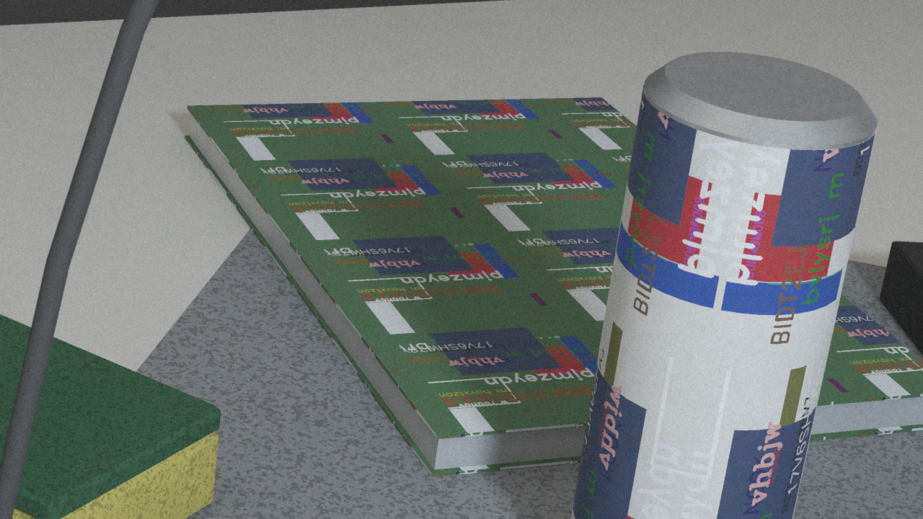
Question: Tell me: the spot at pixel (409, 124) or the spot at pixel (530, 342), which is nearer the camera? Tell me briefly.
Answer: That's the spot at pixel (530, 342).

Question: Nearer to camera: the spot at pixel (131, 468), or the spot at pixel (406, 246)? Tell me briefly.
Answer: Going with the spot at pixel (131, 468).

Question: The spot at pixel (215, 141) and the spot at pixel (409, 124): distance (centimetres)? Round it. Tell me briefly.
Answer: 8 cm or so.

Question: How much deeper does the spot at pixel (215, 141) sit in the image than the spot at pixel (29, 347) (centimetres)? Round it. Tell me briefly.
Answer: By about 45 cm.

